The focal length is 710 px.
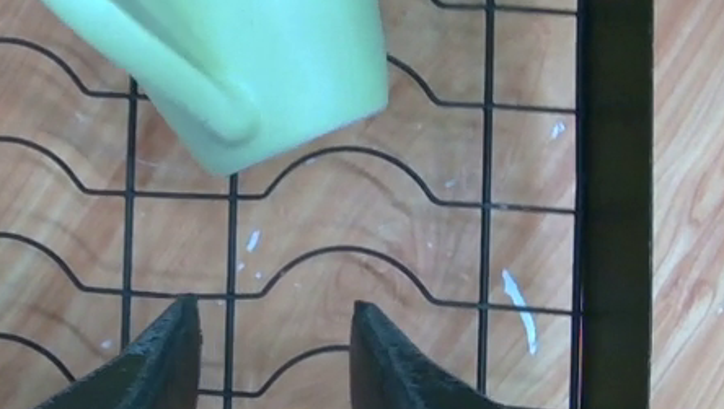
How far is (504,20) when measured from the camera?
0.934 ft

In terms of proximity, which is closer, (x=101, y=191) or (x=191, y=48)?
(x=191, y=48)

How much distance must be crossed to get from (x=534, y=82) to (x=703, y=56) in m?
0.067

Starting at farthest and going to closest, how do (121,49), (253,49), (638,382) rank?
(638,382)
(253,49)
(121,49)

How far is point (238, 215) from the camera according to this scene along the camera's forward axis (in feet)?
0.888

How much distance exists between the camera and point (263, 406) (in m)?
0.267

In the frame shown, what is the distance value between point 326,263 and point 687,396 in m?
0.147

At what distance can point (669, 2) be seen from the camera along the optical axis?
0.292m

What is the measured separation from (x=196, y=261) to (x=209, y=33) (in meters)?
0.117

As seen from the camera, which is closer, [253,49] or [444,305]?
[253,49]

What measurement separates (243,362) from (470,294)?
0.091 meters

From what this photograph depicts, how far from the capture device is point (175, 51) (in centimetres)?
17.3

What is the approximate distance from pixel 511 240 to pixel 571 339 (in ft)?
0.147

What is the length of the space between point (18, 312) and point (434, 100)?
182 millimetres

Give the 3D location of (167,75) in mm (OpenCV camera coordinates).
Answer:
(-47, -31, 166)

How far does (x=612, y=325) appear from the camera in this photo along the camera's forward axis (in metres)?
0.244

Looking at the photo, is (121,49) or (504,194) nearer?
(121,49)

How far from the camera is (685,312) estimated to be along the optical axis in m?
0.283

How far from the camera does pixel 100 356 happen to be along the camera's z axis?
0.863 feet

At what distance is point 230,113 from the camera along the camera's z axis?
177 mm

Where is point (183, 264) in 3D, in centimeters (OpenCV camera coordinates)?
(-7.0, 2.3, 26.8)

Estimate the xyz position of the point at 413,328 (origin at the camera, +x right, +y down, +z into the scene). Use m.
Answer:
(0.019, 0.048, 0.274)

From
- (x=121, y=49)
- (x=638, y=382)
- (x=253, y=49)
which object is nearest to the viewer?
(x=121, y=49)
